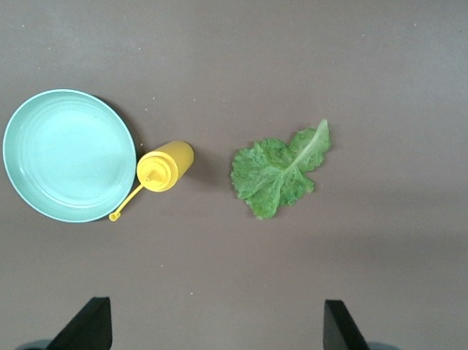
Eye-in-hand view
- If the arm is centered on the green lettuce leaf and needs to be centered on the yellow squeeze bottle at pixel (160, 169), does it move left or right in the camera view?
- Left
- Does the yellow squeeze bottle at pixel (160, 169) sit sideways between the green lettuce leaf and the image's left edge?
- Yes
